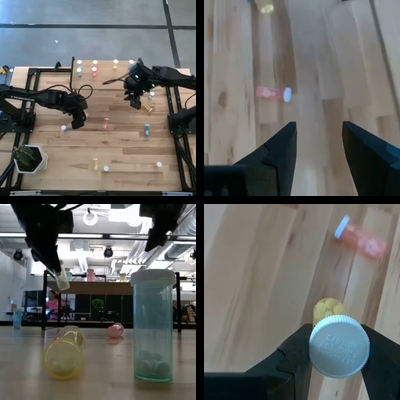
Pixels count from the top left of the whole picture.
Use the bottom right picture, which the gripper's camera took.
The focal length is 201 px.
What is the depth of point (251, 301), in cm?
24.0
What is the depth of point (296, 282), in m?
0.246
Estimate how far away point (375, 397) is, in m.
0.081
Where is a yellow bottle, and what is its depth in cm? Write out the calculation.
Location: (338, 344)
Edges: (309, 338), (368, 338)
Size in pixels = 368 - 309 = 59 px
Real size: about 2.4 cm
Depth = focal length * real size / size in pixels = 201 * 2.4 / 59 = 8.2 cm
